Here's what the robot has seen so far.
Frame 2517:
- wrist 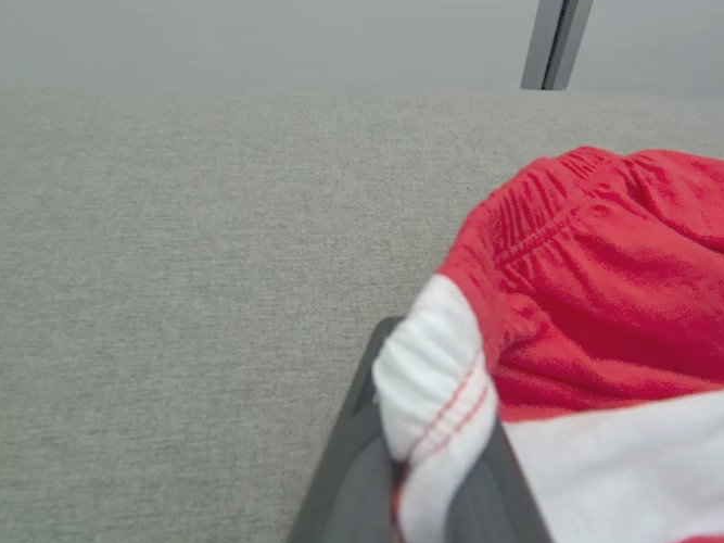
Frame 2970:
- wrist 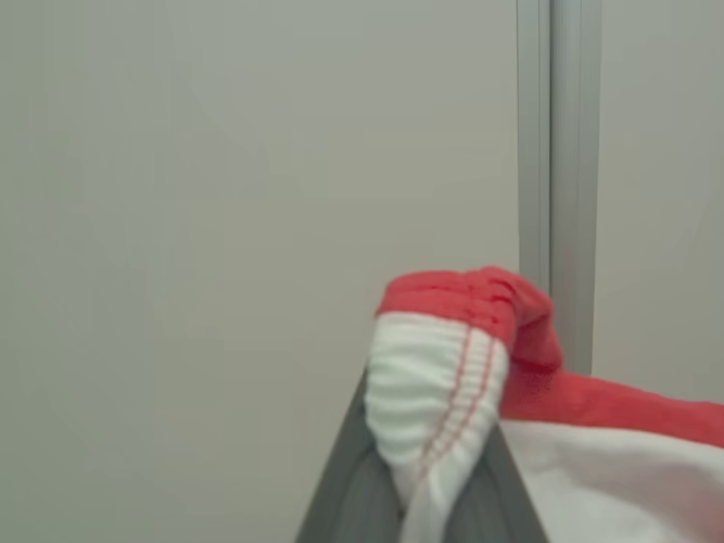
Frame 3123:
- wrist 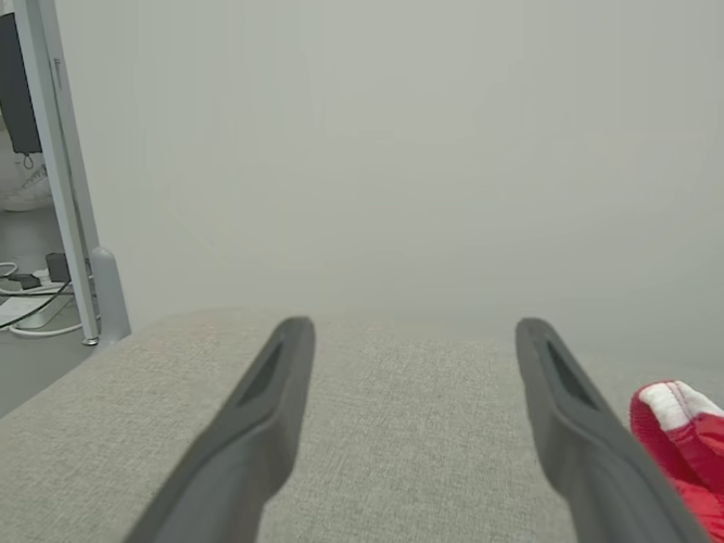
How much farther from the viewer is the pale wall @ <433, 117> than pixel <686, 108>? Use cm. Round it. My estimate is 10 cm.
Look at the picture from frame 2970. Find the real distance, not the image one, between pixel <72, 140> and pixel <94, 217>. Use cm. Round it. Around 5 cm, point to point.
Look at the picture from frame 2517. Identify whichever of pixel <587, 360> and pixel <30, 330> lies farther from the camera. pixel <30, 330>
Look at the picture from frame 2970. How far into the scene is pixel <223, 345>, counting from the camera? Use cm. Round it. Close to 38 cm.
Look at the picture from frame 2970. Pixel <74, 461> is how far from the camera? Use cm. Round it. It's 37 cm away.
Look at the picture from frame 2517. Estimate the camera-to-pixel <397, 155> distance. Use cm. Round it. Roughly 29 cm from the viewpoint.
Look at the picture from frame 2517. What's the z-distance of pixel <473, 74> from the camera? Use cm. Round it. It's roughly 67 cm from the lens.
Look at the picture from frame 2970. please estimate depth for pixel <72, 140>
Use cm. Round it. 35 cm, roughly.
